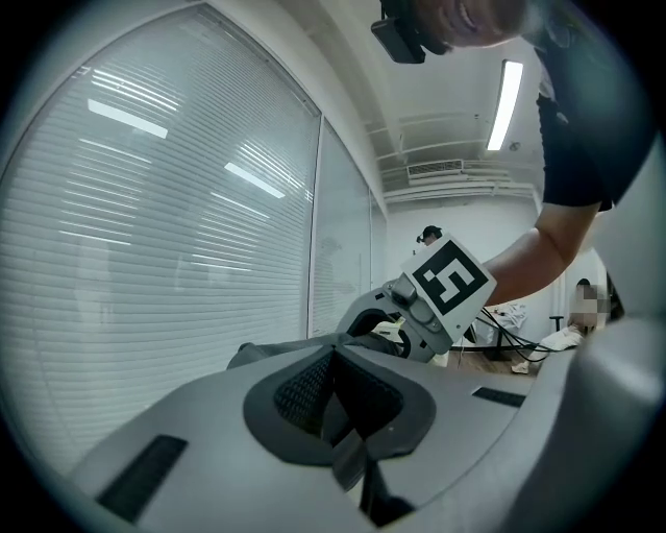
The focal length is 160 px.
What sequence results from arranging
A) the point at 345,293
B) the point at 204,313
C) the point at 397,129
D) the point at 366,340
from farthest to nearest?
the point at 397,129
the point at 345,293
the point at 204,313
the point at 366,340

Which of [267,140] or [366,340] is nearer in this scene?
[366,340]

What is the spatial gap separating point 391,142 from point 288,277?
8.687ft

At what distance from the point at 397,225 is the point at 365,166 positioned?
1.399m

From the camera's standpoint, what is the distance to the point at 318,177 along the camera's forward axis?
0.827 metres

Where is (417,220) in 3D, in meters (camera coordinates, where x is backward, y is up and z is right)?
(-2.597, 0.836, 1.528)

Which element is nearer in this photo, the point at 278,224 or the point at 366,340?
the point at 366,340

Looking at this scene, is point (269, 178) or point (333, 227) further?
point (333, 227)

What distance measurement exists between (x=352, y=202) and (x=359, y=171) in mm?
514

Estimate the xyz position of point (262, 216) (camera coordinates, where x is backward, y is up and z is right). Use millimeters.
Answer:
(-548, 189, -266)

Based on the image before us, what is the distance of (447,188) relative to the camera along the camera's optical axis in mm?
2029

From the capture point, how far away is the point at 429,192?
2.218 m

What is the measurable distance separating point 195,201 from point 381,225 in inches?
91.78

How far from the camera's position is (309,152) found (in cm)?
78.6

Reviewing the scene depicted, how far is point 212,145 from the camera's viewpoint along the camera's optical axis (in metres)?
0.347

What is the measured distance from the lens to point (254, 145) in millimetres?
490

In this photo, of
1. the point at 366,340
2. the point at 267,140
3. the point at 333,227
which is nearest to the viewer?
the point at 366,340

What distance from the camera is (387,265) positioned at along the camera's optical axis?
102.14 inches

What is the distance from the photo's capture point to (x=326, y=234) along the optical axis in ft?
3.016

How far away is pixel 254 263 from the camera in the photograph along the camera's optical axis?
20.60 inches

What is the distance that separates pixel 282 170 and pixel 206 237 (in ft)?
1.489

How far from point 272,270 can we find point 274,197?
30.0cm

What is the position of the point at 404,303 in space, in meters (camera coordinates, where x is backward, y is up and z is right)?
(-0.172, -0.043, 0.084)
